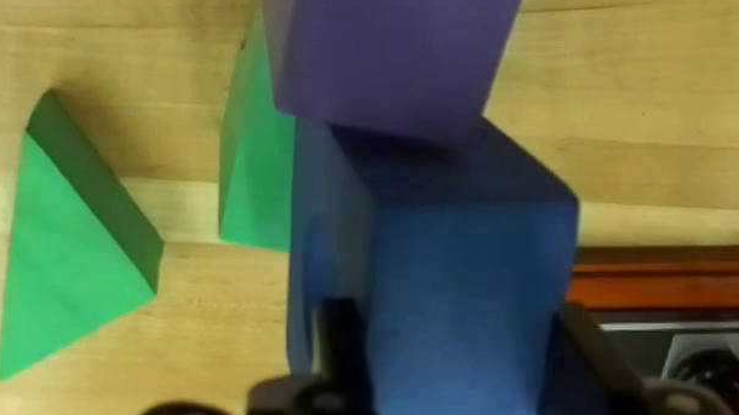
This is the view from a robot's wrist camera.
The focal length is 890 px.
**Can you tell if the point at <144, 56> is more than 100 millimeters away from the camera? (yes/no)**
yes

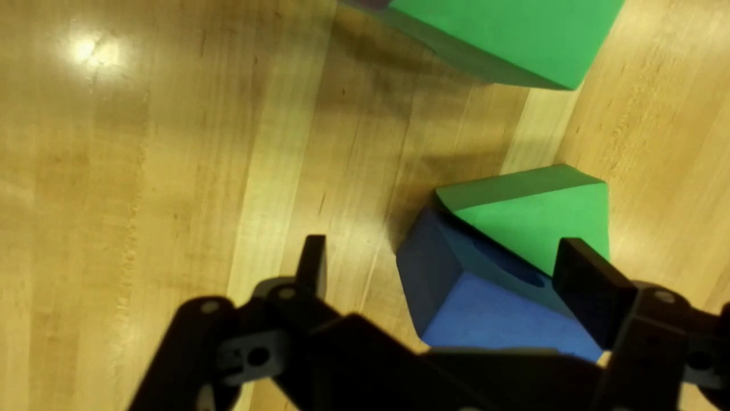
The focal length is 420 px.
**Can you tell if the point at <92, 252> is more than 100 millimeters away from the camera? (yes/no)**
yes

